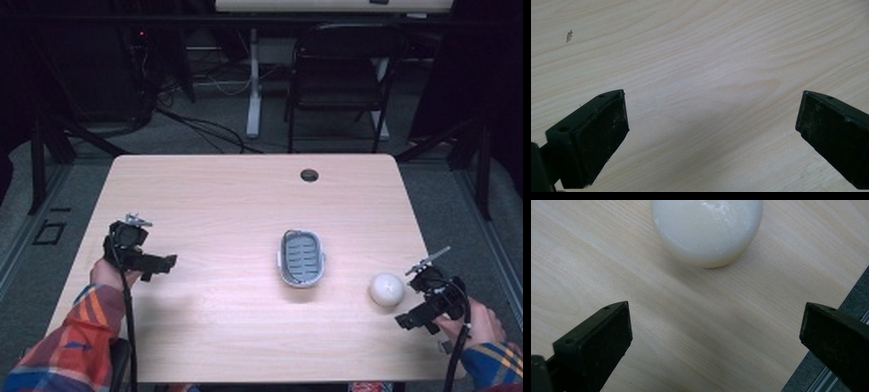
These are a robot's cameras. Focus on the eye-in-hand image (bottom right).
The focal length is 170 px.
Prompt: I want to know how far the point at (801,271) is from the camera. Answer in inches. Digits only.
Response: 5.3

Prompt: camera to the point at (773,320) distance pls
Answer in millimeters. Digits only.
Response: 137

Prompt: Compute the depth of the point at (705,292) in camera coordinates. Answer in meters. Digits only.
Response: 0.134

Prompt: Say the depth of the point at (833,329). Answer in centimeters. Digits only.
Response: 7.0

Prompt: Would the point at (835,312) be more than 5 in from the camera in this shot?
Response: no

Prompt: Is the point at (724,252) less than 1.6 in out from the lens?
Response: no

